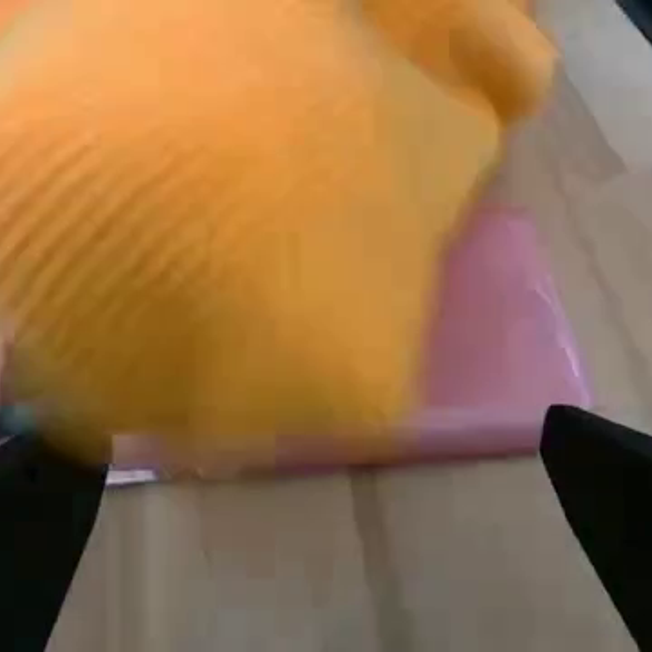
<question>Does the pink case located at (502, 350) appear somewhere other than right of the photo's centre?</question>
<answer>no</answer>
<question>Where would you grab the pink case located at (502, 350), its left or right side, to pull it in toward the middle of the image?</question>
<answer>left</answer>
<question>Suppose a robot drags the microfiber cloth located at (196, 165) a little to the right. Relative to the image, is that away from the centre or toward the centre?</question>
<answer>toward the centre</answer>
